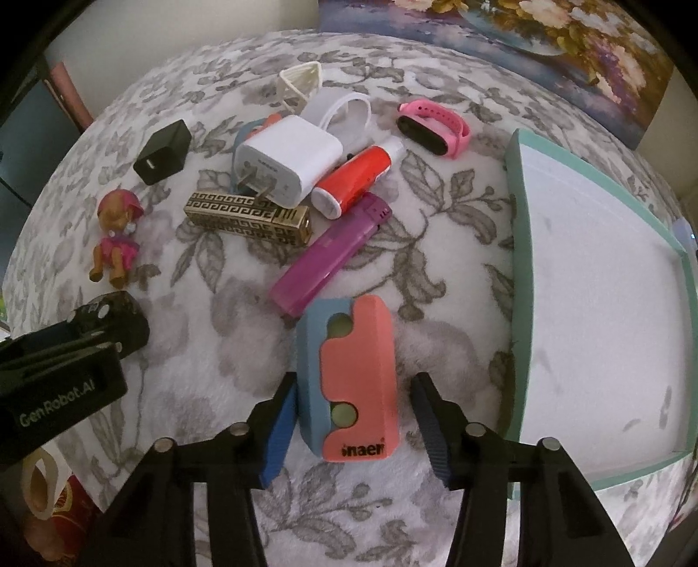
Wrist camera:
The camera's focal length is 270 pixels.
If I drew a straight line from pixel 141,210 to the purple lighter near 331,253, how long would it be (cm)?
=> 16.6 cm.
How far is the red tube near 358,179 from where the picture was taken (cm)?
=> 13.2 cm.
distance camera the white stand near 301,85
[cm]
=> 13.9 cm.
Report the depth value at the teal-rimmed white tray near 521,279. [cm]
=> 11.9 cm.
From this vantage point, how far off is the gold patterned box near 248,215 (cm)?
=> 12.9 cm.
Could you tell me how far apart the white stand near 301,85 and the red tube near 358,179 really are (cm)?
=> 9.6 cm.
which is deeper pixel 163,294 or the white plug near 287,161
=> Pixel 163,294.
